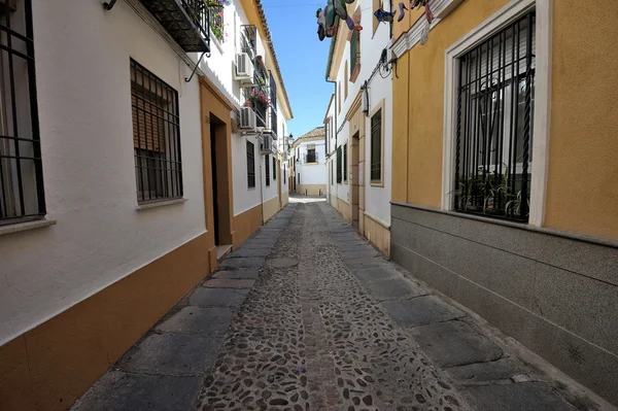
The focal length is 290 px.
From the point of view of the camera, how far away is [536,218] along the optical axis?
2320 millimetres

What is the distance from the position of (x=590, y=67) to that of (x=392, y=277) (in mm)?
3265

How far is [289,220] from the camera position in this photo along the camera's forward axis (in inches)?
436

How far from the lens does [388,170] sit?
18.1ft

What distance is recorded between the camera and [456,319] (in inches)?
118

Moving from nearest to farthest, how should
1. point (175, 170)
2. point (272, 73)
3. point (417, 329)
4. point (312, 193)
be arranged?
point (417, 329) < point (175, 170) < point (272, 73) < point (312, 193)

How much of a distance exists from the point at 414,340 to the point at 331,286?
1.63 meters

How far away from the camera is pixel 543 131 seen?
2240 mm

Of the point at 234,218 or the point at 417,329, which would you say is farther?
the point at 234,218

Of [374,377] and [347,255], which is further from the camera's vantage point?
[347,255]

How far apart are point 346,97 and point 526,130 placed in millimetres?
8900

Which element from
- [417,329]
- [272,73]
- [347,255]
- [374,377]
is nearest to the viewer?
[374,377]

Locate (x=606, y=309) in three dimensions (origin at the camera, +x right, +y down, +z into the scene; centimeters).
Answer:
(192, 67, 185)

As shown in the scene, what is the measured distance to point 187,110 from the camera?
4.03m

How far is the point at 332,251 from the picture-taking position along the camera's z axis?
6.23 m

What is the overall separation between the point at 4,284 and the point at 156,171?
2.02m

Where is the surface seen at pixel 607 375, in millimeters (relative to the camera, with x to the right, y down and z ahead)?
(1912, 1090, 1831)

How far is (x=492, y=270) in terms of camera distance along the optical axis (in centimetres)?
280

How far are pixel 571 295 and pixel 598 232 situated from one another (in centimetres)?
50

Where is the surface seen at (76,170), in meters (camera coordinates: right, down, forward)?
(-1.67, -0.25, 2.05)

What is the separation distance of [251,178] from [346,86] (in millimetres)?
5442

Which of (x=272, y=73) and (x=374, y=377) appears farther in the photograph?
(x=272, y=73)

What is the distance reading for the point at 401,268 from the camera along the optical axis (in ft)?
15.7
